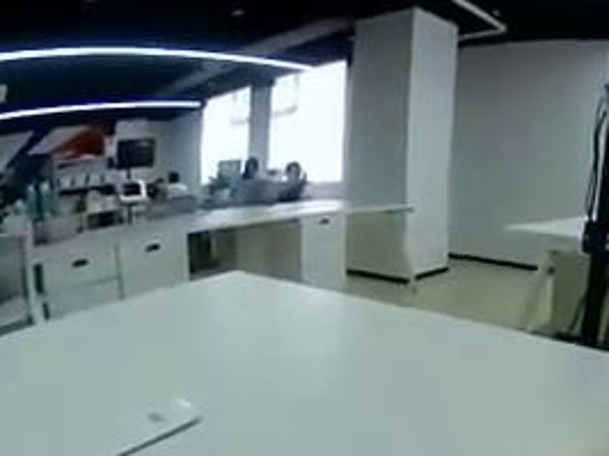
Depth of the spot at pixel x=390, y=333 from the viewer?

67.5 cm

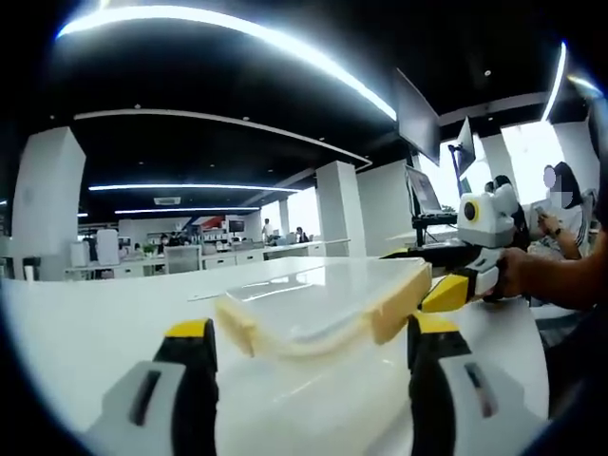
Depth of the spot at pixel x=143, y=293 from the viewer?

42.7 cm

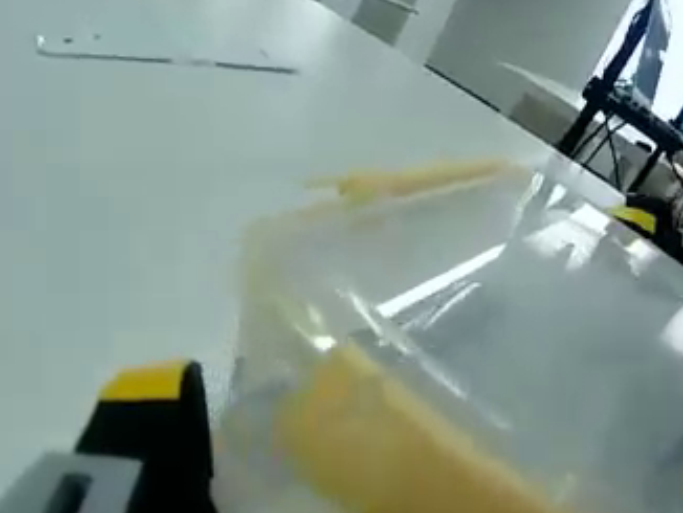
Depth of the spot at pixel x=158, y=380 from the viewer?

9.8 cm

